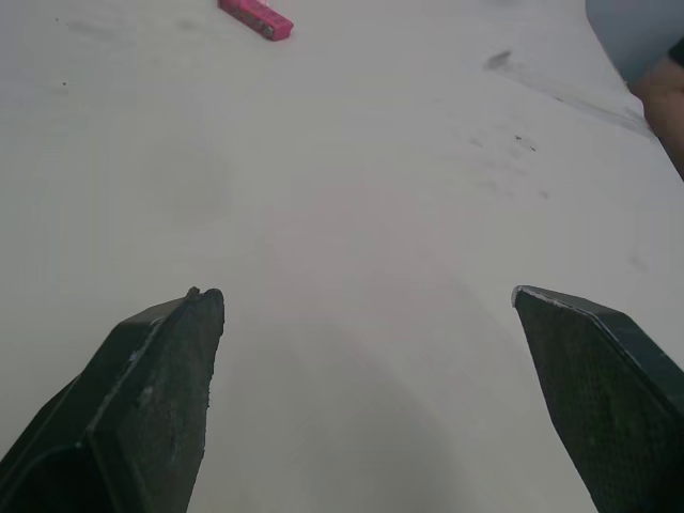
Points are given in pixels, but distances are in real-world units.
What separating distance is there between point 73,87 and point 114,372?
176mm

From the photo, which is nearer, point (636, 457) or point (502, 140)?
point (636, 457)

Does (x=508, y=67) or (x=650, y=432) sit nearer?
(x=650, y=432)

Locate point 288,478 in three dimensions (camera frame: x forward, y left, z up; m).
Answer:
(0.097, 0.012, -0.051)

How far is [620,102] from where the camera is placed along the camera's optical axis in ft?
1.233

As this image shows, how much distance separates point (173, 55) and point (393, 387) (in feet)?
0.675

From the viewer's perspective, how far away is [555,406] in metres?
0.083

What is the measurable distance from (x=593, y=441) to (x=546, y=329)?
0.023 m

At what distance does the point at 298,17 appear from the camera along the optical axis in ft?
0.955

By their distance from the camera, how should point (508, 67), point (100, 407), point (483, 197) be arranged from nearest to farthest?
point (100, 407) < point (483, 197) < point (508, 67)

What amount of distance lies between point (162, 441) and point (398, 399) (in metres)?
0.071

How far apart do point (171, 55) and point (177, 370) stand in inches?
8.15

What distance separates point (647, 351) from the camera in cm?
6.3

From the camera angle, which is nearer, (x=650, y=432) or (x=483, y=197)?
(x=650, y=432)

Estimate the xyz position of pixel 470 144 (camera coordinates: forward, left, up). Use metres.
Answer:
(0.245, -0.076, 0.067)

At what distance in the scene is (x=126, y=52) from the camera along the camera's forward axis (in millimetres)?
211

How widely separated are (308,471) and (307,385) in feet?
0.074

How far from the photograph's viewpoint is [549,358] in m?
0.085

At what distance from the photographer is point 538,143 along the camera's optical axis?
273 mm

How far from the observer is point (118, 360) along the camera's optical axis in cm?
6.1

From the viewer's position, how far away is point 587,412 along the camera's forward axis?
7.1cm

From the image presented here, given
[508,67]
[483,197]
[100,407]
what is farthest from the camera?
[508,67]

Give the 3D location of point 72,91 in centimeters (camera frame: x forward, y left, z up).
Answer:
(18.1, 11.8, 7.3)
